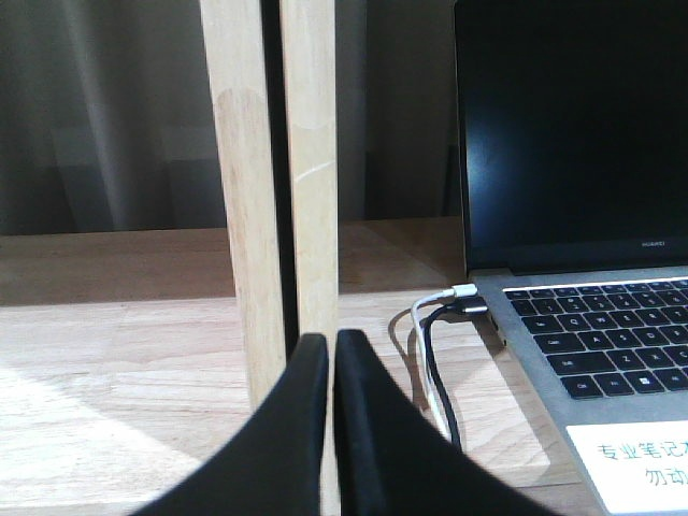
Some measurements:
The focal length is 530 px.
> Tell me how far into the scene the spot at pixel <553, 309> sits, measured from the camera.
Approximately 37.8 centimeters
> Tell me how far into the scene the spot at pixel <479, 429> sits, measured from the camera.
Approximately 30.4 centimeters
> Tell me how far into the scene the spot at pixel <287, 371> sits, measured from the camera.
Approximately 9.6 centimeters
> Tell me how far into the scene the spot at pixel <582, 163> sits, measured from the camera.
Approximately 42.3 centimeters
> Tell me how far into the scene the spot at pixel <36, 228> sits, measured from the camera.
Approximately 63.6 centimeters
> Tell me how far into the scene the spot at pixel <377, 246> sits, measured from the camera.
Approximately 49.1 centimeters
